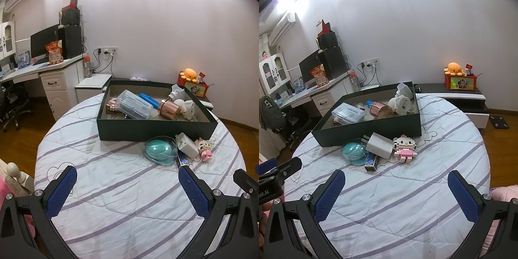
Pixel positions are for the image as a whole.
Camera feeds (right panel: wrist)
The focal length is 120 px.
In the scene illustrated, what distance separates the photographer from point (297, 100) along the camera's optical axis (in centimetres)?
122.8

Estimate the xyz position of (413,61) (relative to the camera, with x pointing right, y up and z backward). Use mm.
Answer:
(269, 759, -1204)

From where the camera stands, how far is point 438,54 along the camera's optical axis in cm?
106.6

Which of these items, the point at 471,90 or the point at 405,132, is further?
the point at 471,90

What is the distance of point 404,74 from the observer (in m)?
1.332

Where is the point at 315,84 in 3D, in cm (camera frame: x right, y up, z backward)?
(-102.0, 63.1, -142.1)

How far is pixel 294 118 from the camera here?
4.909 feet

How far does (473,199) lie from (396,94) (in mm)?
386

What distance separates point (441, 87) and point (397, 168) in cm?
121.8

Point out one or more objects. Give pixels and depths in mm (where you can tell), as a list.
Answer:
- clear dome (354,151)
- white charger plug (379,147): 230 mm
- rose-gold cylinder (379,110): 305 mm
- pink-and-white brick-built doll (405,147): 226 mm
- dark box (366,127): 255 mm
- red tin (460,81): 996 mm

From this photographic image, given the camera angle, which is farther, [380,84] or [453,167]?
[380,84]

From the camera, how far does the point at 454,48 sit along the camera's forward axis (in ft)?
3.169

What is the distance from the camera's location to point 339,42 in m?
1.177

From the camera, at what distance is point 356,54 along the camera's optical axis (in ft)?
4.176

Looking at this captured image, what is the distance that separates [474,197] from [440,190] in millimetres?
118

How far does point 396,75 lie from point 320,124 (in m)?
1.246

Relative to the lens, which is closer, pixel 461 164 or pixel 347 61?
pixel 461 164

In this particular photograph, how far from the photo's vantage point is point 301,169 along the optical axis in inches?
10.49
